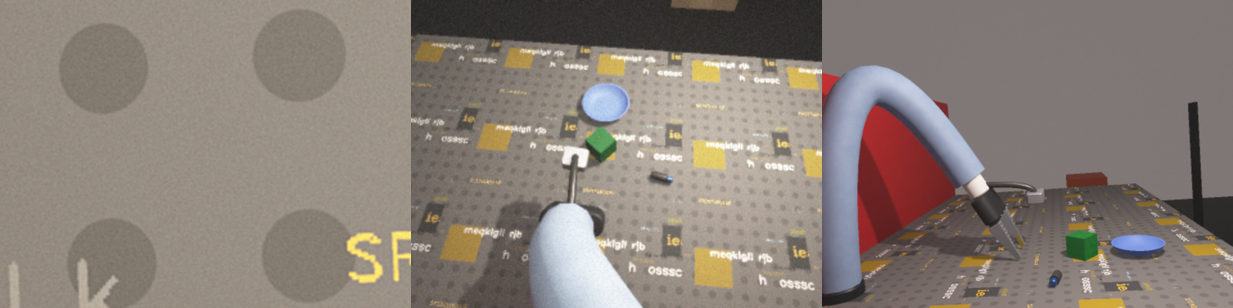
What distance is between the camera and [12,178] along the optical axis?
12.6cm

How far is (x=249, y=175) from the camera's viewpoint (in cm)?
12.0

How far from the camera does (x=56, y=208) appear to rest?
0.408 ft

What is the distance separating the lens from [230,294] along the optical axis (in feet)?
0.390

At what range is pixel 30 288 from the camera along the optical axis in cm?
12.4

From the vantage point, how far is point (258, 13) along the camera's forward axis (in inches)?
4.81

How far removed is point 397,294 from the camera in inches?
4.53

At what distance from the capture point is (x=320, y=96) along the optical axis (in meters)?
0.120
